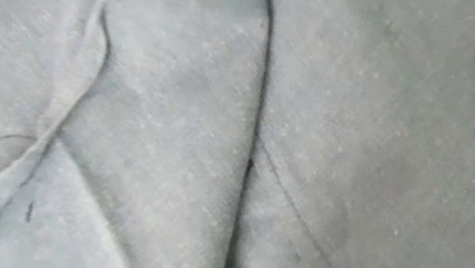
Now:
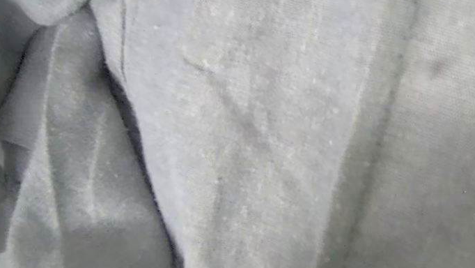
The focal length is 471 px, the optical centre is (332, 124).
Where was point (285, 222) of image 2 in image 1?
out of view
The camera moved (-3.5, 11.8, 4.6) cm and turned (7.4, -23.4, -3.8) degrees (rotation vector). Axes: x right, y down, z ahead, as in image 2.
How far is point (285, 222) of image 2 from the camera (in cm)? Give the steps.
Match in image 1: out of view, so can't triangulate
Estimated depth ≈ 10.7 cm
